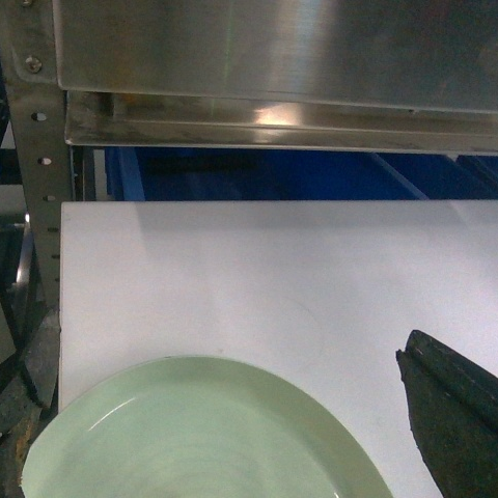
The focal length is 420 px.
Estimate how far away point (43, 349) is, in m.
0.09
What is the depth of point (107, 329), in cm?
26.4
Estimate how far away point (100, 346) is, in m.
0.26
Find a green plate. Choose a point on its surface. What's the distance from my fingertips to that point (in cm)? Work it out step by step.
Where the fingertips would meet: pixel (226, 353), depth ≈ 10.0 cm
Green plate: pixel (186, 425), depth ≈ 22.3 cm
Forward = object depth - fingertip depth = 22.3 - 10.0 = 12.3 cm
Right of the fingertips ≈ -1.1 cm
Down from the fingertips ≈ 6.7 cm
Straight-line distance = √(forward² + right² + down²) = √(12.3² + (-1.1)² + 6.7²) = 14.0 cm
